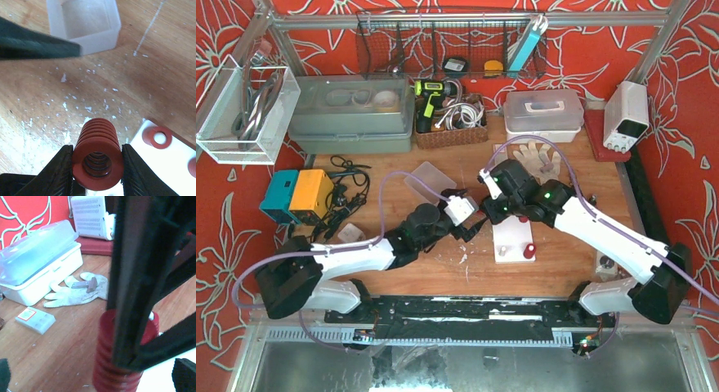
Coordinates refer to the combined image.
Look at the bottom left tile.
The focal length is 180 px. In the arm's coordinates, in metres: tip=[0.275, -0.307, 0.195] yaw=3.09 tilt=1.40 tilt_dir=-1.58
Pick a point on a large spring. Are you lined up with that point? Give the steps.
Large spring: pixel (117, 374)
Where the gripper would land if lowered vertically: (92, 371)
Error right in the image ≈ 0.013 m
Error up in the image ≈ -0.008 m
Image right, in the arm's axes = (cos(yaw), sin(yaw)) = (cos(3.09), sin(3.09)) = (-0.999, 0.052)
Image up, in the arm's axes = (-sin(yaw), cos(yaw)) = (-0.052, -0.999)
Move = error right × image right + error up × image up = 0.013 × (-0.999, 0.052) + (-0.008) × (-0.052, -0.999) = (-0.013, 0.009) m
Goal = tip + move = (0.275, -0.307) + (-0.013, 0.009) = (0.262, -0.298) m
Length of the move = √((-0.013)² + 0.009²) = 0.016 m
Lined up (within 0.02 m)? 0.016 < 0.02, so yes
